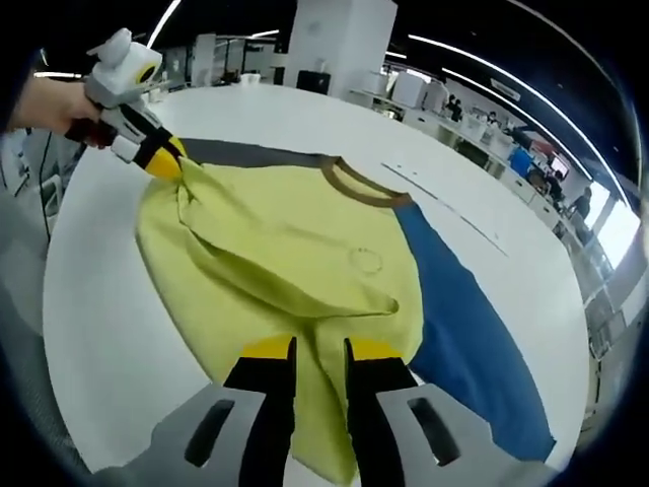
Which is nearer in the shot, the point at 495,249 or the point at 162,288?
the point at 162,288

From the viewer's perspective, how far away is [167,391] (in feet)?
0.29

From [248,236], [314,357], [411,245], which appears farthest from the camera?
[411,245]

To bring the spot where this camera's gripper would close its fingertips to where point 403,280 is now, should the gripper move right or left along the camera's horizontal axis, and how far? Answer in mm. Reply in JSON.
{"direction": "right", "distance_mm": 64}

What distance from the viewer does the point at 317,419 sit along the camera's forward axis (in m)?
0.10

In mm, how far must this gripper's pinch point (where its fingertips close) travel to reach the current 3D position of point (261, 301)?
58

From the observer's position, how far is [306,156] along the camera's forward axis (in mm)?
323

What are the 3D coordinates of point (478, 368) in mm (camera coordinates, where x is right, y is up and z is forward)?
(140, -110, 128)

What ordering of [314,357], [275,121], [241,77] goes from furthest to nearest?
[241,77] > [275,121] > [314,357]

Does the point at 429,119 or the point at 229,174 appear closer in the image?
the point at 229,174

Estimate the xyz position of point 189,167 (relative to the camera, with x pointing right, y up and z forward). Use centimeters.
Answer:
(-14.6, 8.6, 19.7)

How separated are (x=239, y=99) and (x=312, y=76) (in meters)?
2.04

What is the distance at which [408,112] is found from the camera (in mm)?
1780

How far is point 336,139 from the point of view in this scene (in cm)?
42.8

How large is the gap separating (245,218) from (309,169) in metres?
0.14

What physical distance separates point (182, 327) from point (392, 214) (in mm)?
250

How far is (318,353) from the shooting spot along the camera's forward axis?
0.12 metres

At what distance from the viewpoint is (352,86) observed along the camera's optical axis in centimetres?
227.9

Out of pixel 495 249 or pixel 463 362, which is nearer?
pixel 463 362

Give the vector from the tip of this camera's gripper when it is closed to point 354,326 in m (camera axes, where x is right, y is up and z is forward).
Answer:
(0.011, 0.001, 0.007)

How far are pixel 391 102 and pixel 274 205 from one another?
2.35 meters

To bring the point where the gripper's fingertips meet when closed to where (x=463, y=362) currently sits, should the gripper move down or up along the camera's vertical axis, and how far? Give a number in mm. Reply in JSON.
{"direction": "down", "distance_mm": 45}

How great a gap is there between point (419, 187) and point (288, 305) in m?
0.32

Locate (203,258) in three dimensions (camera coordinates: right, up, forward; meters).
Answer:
(-0.092, -0.011, 0.152)

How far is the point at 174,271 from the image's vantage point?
141mm

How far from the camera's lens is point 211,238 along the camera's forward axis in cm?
16.0

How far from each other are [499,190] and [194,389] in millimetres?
855
